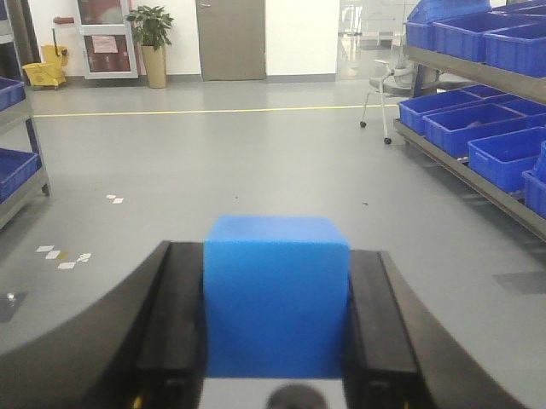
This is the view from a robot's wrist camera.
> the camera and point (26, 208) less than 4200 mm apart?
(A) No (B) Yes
B
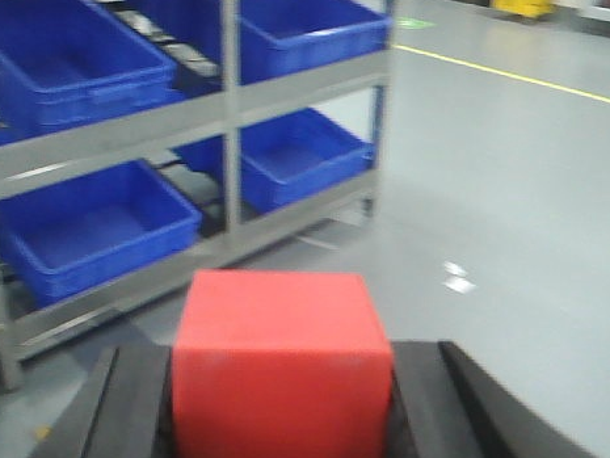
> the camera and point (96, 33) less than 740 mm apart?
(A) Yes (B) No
B
